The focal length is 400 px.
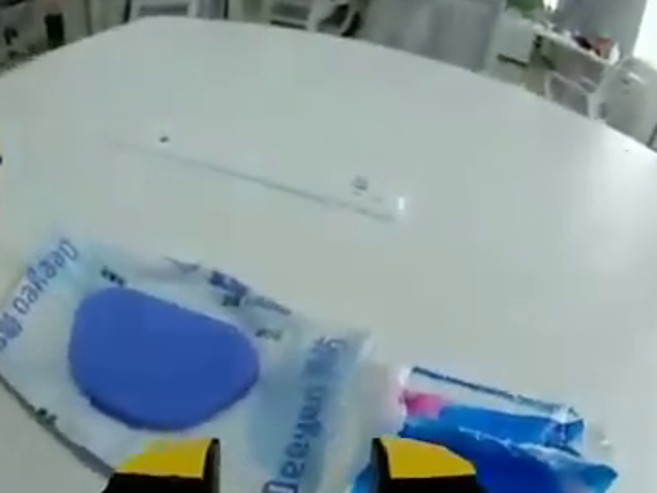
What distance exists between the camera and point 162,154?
348 mm

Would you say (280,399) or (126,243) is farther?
(126,243)

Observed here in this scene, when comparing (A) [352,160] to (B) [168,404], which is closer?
(B) [168,404]

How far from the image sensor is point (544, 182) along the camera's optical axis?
1.387 ft

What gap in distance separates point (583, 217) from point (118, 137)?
511 mm

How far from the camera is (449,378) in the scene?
21.8 centimetres

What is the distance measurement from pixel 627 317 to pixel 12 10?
5115 millimetres

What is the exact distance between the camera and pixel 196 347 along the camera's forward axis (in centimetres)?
19.4

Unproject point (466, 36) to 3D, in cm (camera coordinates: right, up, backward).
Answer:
(49.2, 72.2, -120.1)

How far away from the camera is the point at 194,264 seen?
238 mm

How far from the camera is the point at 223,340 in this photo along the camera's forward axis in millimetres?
200

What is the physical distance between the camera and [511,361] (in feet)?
0.762

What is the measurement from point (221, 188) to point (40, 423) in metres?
0.226

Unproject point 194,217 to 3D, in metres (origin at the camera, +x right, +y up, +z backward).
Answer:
(-0.100, 0.023, -0.289)

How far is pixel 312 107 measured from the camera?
467mm

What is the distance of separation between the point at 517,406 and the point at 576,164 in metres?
0.439

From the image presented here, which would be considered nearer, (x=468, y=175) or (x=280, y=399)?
(x=280, y=399)
